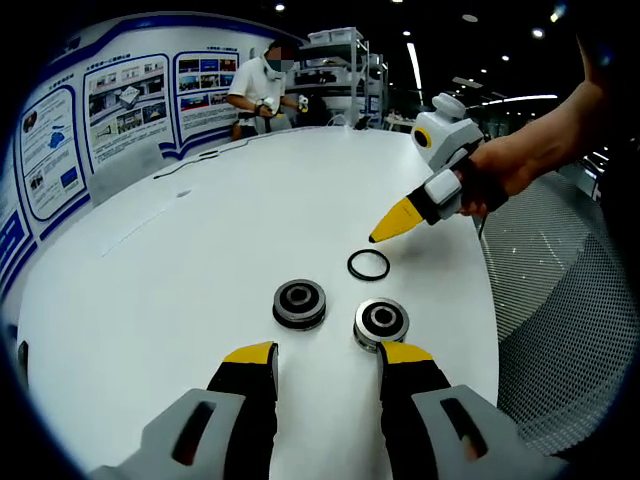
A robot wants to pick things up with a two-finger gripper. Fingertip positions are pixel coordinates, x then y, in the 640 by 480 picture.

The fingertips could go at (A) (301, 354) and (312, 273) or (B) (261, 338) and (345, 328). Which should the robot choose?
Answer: A

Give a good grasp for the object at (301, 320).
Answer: [[260, 313], [337, 302]]

